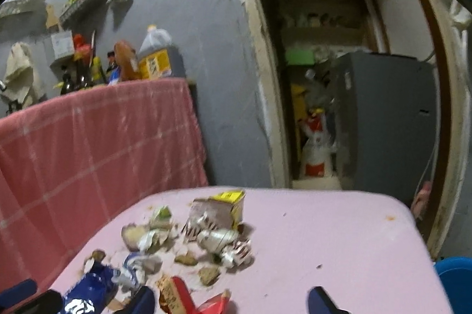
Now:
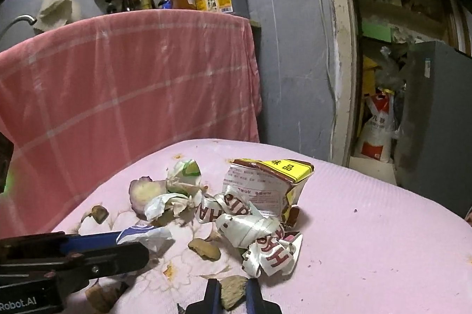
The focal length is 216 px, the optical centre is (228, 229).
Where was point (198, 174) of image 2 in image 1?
[170, 215]
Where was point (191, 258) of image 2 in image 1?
[178, 267]
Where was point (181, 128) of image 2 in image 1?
[144, 186]
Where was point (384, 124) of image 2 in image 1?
[320, 142]
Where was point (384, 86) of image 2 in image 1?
[315, 107]
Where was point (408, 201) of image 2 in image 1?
[328, 196]
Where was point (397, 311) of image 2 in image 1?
[326, 261]
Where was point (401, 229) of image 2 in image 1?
[322, 215]
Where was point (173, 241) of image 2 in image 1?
[161, 262]
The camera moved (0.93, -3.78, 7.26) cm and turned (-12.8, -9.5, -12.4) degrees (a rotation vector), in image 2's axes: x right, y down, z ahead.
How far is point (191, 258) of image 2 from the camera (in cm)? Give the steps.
In image 1: (178, 267)
Lens distortion: small
Corrected for the turn = (178, 267) rotated by (12.8, 9.5, 12.4) degrees = (213, 211)
Shift in y = 211 - 258 = -47 px
Pixels from centre = 211 - 229 = -18 px
Depth = (focal length * move down - pixels from centre * move ahead) / shift = (216 * (-3.78) - (-18) * 7.26) / (-47) = (-816.48 - (-130.68)) / (-47) = -685.8 / (-47) = 14.6 cm
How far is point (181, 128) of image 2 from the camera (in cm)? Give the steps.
In image 1: (144, 186)
Lens distortion: too large to triangulate
Estimated depth ≈ 36.1 cm
